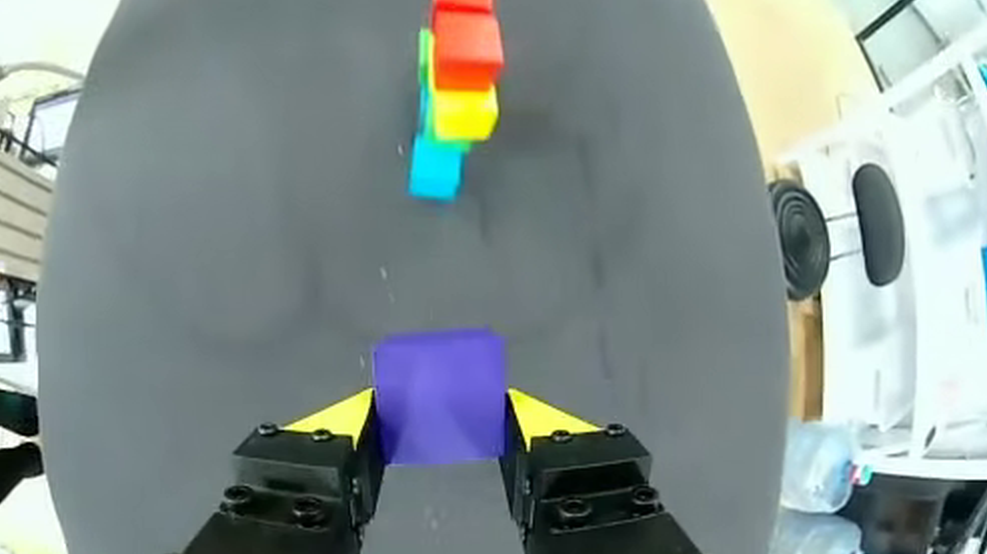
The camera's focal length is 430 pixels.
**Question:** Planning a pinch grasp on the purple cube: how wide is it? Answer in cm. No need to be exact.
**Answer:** 3 centimeters

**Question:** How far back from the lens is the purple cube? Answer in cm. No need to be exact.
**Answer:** 10 centimeters

